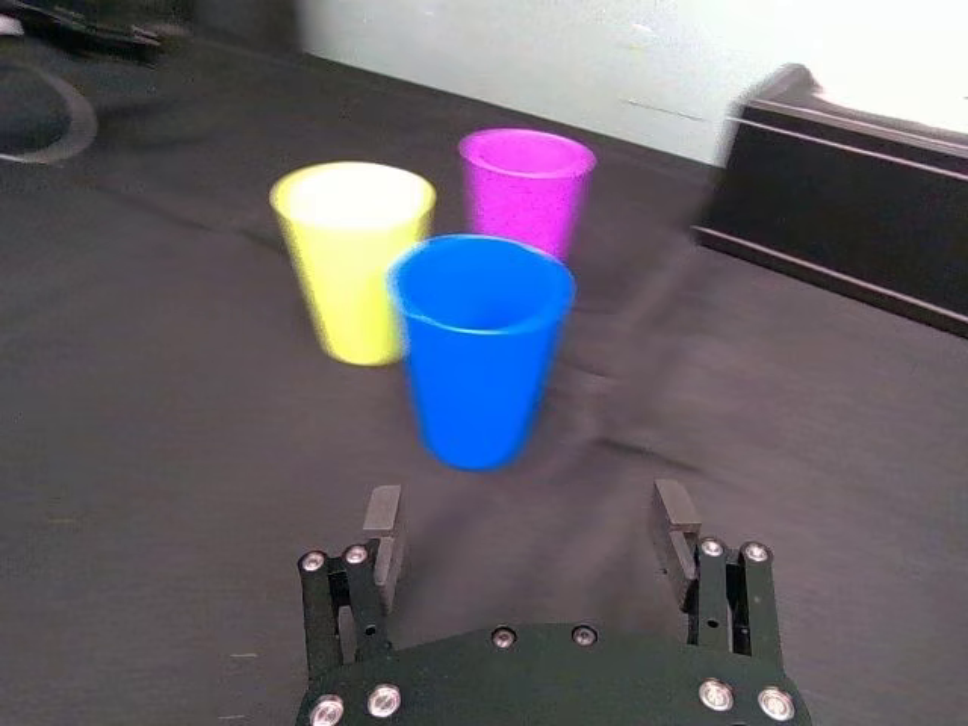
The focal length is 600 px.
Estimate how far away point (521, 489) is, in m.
0.247
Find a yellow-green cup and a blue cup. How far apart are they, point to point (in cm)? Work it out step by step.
Yellow-green cup: pixel (360, 238), depth ≈ 24.0 cm
Blue cup: pixel (481, 301), depth ≈ 25.7 cm
Gap in the image plane ≈ 5.4 cm
Depth gap = 25.7 − 24.0 = 1.7 cm
Distance = √(gap in the image plane² + depth gap²) = √(5.4² + 1.7²) = 5.7 cm
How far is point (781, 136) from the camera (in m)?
0.344
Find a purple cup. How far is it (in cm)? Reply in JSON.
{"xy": [525, 177], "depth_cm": 27.9}
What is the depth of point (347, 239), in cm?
24.0
